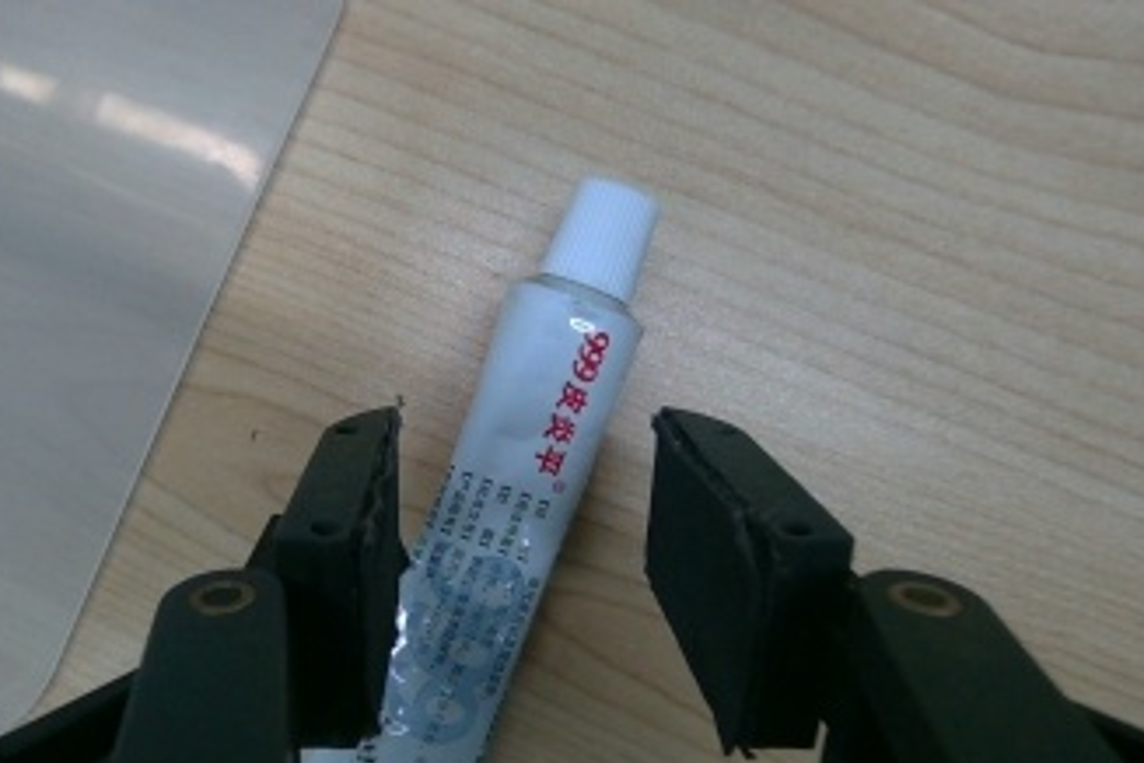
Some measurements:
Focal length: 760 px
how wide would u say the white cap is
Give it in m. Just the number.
0.013

